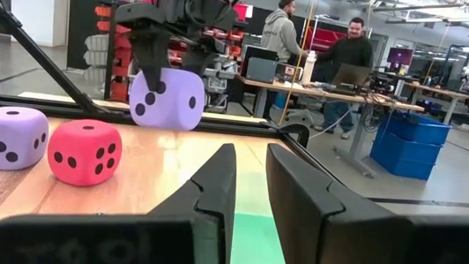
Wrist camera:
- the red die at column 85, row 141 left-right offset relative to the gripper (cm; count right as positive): -20.9
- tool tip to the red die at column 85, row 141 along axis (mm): 279
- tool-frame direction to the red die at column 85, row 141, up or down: down
